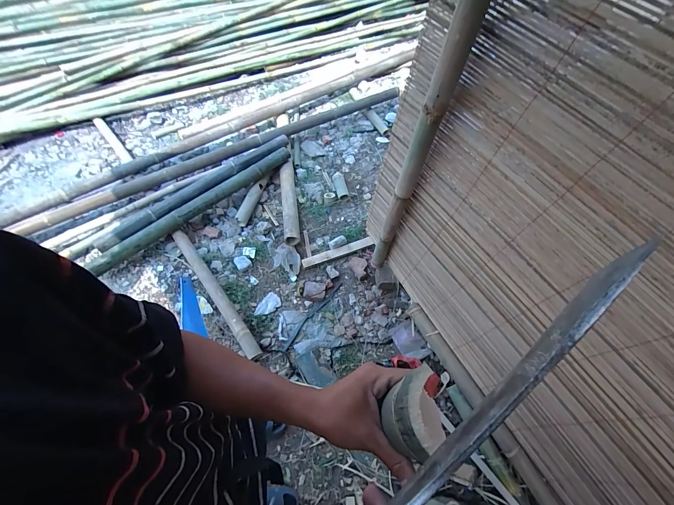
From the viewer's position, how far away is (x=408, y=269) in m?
1.452

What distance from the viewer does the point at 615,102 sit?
581 mm

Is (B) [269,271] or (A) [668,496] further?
(B) [269,271]

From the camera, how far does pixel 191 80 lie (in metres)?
2.385

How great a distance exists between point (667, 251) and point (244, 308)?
4.755 ft

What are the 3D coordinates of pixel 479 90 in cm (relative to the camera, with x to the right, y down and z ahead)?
(36.1, -41.1, 77.5)

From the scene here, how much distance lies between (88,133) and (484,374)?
2775 mm

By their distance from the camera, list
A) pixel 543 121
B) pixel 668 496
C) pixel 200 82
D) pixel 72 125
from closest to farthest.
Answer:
pixel 543 121 < pixel 668 496 < pixel 72 125 < pixel 200 82

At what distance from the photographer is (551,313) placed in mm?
900

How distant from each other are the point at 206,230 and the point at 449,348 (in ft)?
4.657

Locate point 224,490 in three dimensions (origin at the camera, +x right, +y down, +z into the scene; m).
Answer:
(-0.143, 0.304, 0.389)

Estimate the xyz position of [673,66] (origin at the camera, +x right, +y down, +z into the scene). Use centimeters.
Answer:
(55.0, -30.5, 50.0)

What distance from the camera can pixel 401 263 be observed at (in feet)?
4.875

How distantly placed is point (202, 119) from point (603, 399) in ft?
8.835

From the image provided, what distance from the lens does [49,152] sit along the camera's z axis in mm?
1969

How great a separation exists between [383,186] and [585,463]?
1216 mm

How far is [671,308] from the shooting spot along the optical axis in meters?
0.647

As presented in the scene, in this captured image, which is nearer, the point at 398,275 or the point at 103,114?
the point at 398,275

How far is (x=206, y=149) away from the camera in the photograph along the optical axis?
1.971 meters

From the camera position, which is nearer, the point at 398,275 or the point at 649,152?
the point at 649,152

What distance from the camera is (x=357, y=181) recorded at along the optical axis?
2.006 meters

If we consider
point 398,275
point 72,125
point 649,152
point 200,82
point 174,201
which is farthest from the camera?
point 200,82

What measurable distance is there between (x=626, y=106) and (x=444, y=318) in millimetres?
962
